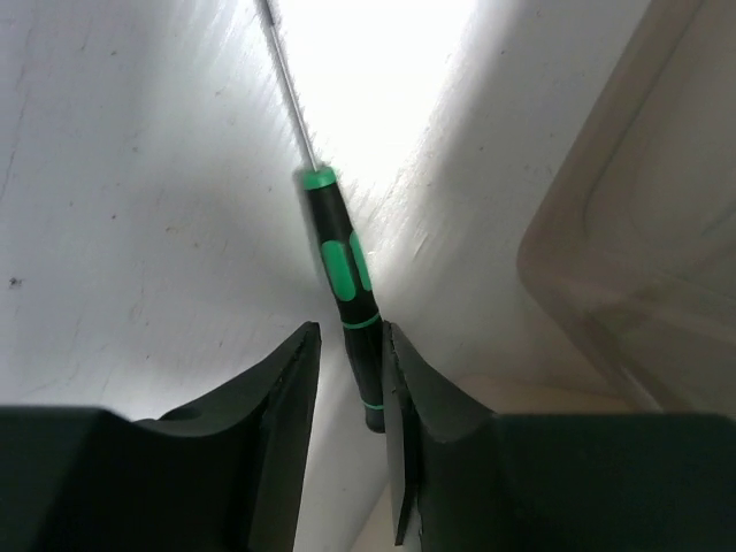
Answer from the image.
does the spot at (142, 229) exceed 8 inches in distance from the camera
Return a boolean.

false

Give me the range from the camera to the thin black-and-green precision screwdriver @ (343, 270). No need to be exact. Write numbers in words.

five inches

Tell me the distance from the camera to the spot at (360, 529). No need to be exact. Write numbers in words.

eight inches

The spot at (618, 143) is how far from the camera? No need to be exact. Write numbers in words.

six inches

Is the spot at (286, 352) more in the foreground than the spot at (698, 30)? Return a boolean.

true

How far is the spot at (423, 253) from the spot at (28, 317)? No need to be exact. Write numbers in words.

five inches

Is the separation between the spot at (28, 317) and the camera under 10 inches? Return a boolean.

true

